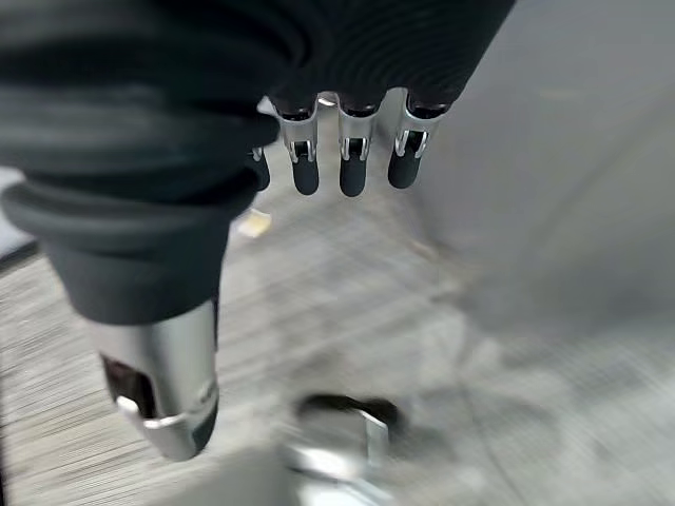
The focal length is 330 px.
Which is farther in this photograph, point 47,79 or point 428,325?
point 428,325

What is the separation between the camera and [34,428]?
0.75m

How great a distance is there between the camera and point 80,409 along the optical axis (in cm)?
71.6

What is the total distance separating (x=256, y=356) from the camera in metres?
0.60

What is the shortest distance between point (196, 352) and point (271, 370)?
0.55 meters

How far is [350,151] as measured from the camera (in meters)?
0.17

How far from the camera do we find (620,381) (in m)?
0.44

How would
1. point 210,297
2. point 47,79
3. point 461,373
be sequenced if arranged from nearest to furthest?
1. point 47,79
2. point 210,297
3. point 461,373

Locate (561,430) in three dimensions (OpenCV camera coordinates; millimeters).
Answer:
(331, 220, 449)

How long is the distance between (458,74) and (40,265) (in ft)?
3.43

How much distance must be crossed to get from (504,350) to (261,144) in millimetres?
524

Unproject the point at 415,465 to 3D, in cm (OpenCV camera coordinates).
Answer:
(14.4, 29.4, 49.7)

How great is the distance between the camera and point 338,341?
22.08 inches

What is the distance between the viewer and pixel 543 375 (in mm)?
464

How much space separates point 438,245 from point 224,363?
438 mm

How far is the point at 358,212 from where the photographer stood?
585 mm

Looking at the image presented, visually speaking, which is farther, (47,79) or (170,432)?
(170,432)

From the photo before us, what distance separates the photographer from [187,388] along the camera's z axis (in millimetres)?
70

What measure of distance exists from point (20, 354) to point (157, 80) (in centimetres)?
106.1

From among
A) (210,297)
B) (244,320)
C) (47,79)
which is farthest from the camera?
(244,320)

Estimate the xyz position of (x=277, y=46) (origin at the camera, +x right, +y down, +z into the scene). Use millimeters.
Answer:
(-7, -36, 54)

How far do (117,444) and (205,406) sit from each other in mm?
778

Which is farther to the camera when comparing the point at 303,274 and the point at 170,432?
the point at 303,274
